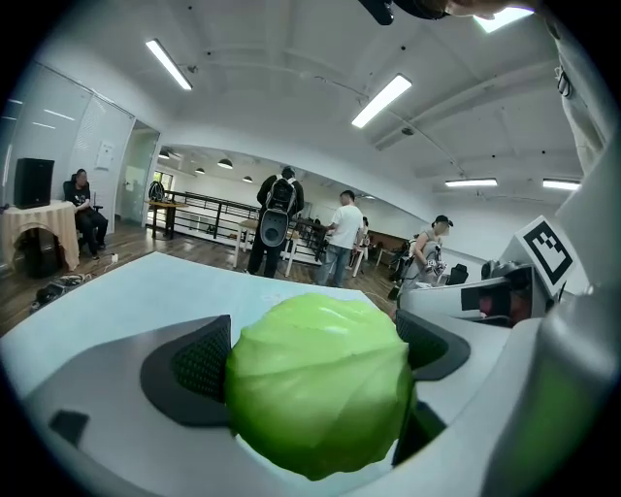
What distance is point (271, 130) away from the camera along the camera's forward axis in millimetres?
2444

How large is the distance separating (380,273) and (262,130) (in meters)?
4.87

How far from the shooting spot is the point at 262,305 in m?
0.49

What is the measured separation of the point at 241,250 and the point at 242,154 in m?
1.97

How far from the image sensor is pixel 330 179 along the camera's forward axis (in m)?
2.96

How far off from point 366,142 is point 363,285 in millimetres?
3296

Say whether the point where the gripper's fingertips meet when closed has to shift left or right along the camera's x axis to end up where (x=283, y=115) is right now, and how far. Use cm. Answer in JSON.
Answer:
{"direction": "left", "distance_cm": 58.5}

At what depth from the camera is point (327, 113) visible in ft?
7.68

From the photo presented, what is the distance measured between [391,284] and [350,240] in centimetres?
218.7

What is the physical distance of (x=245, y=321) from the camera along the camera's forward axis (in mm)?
384

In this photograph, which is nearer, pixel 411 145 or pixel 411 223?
pixel 411 145

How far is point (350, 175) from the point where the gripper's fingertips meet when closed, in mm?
3461

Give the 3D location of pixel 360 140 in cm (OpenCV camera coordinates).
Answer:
(111.5, -245.8, 285.2)

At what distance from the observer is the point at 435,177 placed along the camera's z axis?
10.187ft

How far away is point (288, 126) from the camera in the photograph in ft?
8.14

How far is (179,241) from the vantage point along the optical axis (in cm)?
233.2

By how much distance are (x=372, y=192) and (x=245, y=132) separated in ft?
10.02

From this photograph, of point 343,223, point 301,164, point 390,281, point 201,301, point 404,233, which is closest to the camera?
point 201,301

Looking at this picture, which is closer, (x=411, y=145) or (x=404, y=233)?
(x=411, y=145)

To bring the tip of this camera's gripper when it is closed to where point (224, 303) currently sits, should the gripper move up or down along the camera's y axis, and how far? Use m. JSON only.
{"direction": "down", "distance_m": 0.134}

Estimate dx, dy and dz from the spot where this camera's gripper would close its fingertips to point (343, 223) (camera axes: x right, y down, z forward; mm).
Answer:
(465, -395, 2015)

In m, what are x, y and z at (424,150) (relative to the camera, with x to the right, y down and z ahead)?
(2.480, -2.119, 2.416)

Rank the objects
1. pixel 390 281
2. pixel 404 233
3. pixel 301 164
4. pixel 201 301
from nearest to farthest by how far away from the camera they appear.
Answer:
1. pixel 201 301
2. pixel 301 164
3. pixel 390 281
4. pixel 404 233

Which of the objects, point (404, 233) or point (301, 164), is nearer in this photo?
point (301, 164)

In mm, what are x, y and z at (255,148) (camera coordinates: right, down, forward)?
(-1117, -1963, 2483)

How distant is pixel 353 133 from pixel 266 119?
191.9 centimetres

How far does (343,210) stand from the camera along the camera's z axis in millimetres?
2125
